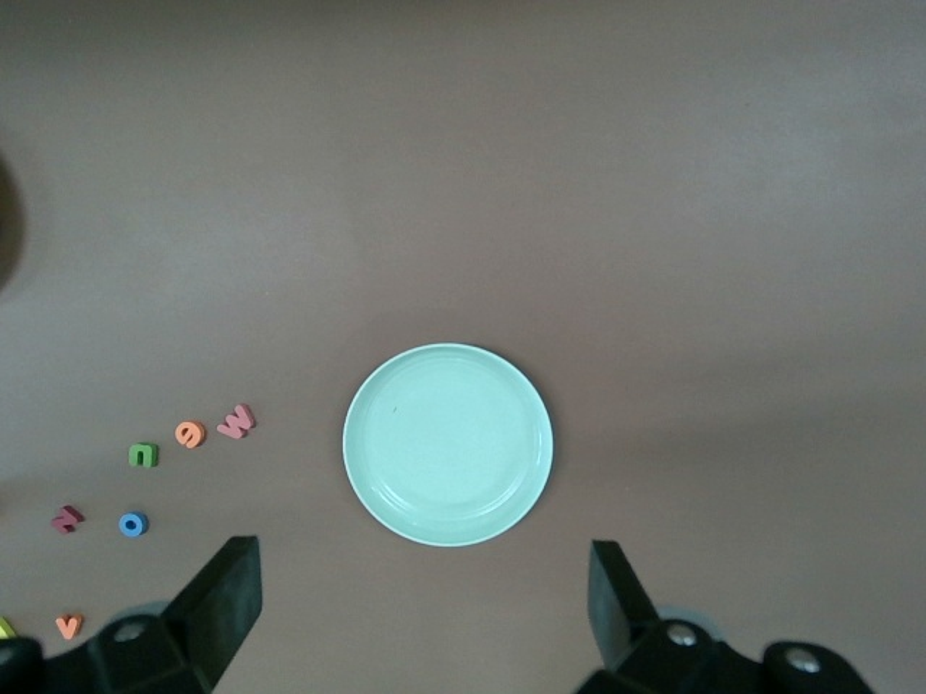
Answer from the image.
true width of the blue plate:
198 mm.
